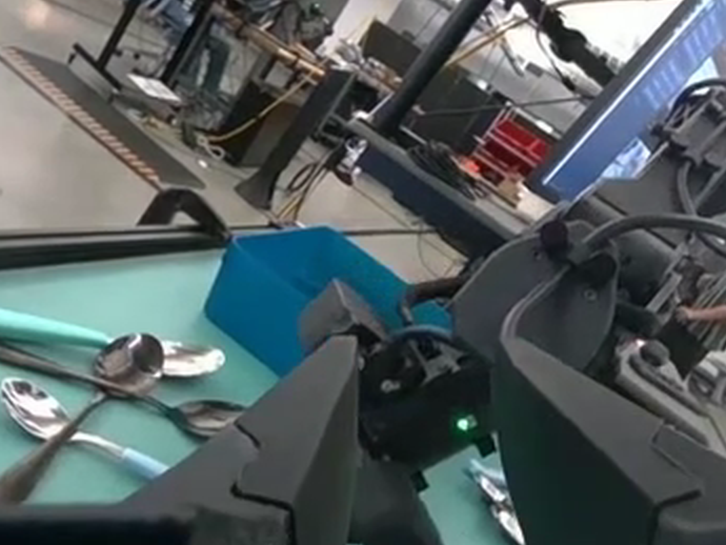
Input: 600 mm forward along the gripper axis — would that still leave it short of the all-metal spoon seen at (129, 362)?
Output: No
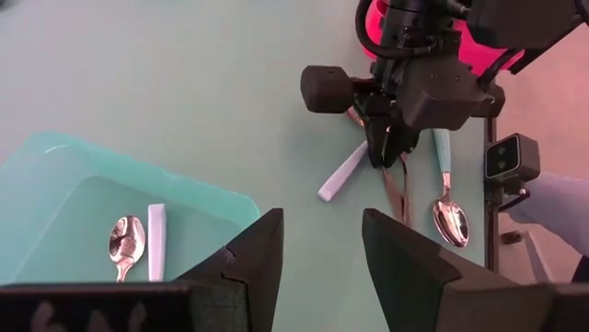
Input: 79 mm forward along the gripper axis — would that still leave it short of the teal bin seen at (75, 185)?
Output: Yes
